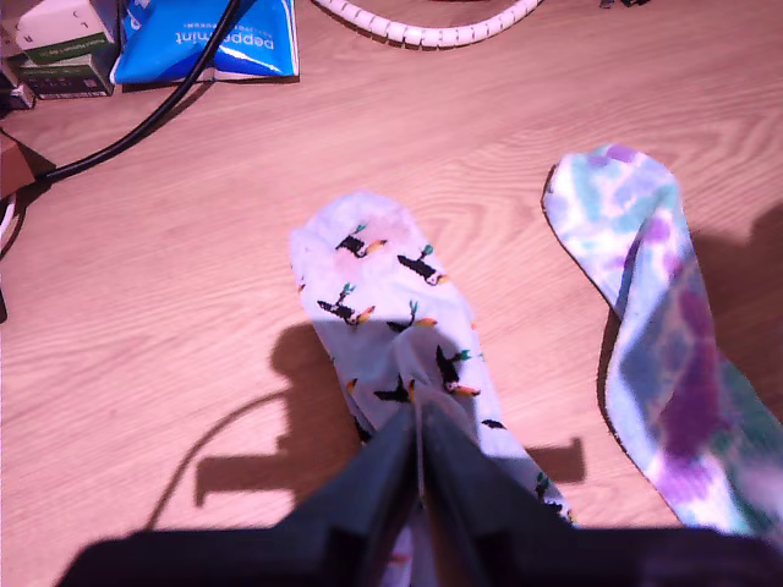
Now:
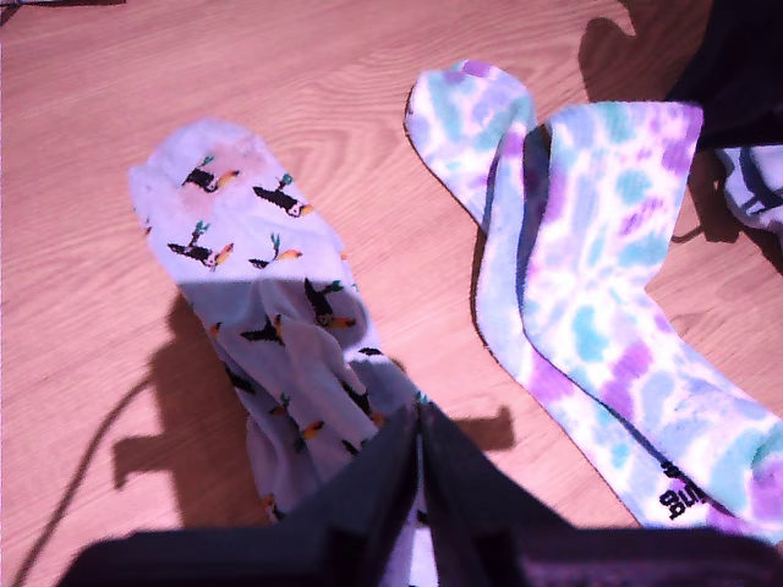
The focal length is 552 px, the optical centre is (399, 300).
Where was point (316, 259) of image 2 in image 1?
[449, 328]
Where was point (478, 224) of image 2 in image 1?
[611, 306]
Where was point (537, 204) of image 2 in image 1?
[680, 292]
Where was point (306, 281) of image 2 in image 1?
[438, 349]
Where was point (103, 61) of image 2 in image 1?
[276, 133]
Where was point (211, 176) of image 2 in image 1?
[361, 243]
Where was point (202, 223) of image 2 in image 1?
[349, 284]
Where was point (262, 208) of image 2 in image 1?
[403, 274]
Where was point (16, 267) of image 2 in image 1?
[186, 307]
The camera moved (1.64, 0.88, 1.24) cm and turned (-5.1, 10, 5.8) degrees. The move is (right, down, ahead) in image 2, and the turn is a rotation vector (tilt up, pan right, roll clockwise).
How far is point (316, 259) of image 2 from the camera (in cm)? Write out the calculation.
Same point in image 1: (449, 328)
Lens distortion: small
With the camera's turn undone = (449, 328) rotated by (5.1, -10, -5.8) degrees = (353, 278)
Parallax in x = 353 − 316 = 37 px
Pixels from centre = 353 − 399 = -46 px
Depth = (focal length × move right − pixels from centre × move ahead) / parallax = (552 × 1.64 − (-46) × 1.24) / 37 = (905.28 − (-57.04)) / 37 = 962.32 / 37 = 26.0 cm
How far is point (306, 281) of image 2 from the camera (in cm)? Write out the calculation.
Same point in image 1: (438, 349)
Lens distortion: small
With the camera's turn undone = (438, 349) rotated by (5.1, -10, -5.8) degrees = (344, 300)
Parallax in x = 344 − 306 = 38 px
Pixels from centre = 344 − 399 = -55 px
Depth = (focal length × move right − pixels from centre × move ahead) / parallax = (552 × 1.64 − (-55) × 1.24) / 38 = (905.28 − (-68.2)) / 38 = 973.48 / 38 = 25.6 cm
